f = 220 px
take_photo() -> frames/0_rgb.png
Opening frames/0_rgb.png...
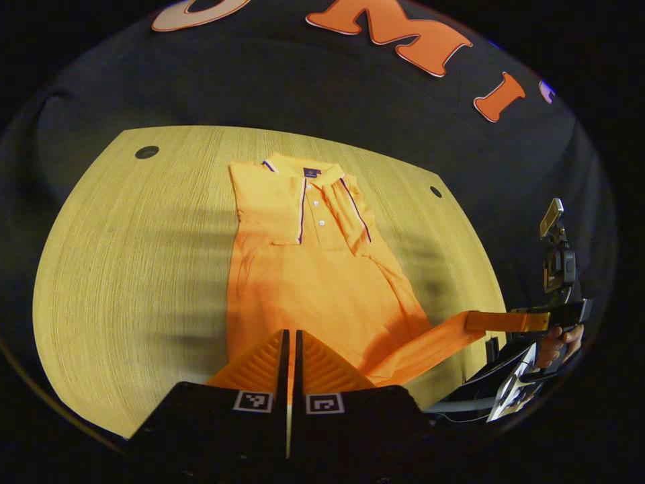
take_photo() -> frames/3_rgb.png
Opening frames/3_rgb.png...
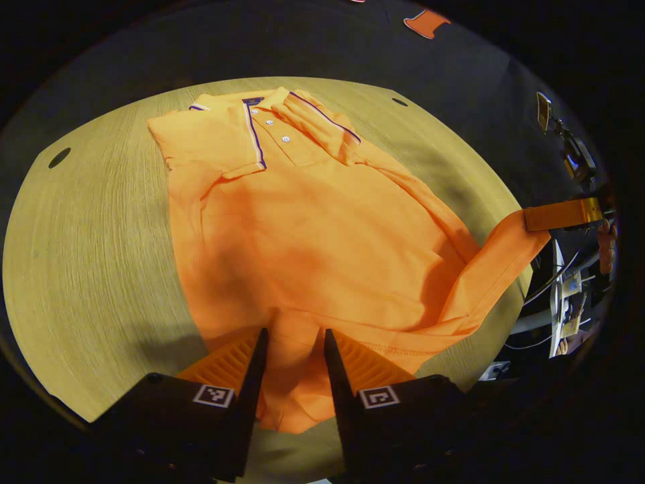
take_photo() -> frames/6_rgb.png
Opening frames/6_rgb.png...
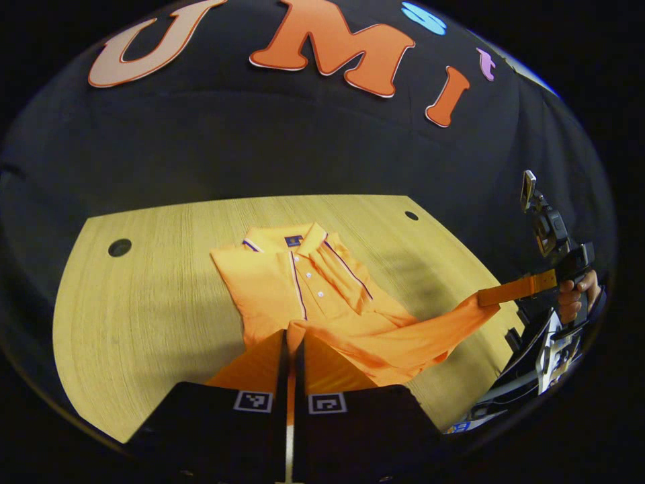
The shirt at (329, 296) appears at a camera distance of 0.35 metres.
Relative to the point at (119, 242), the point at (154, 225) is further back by 0.07 metres.
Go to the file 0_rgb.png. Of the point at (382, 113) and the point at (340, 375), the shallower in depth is the point at (340, 375).
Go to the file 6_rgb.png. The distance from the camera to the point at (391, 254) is 0.52 metres.
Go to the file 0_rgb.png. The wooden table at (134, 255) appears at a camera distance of 0.21 metres.
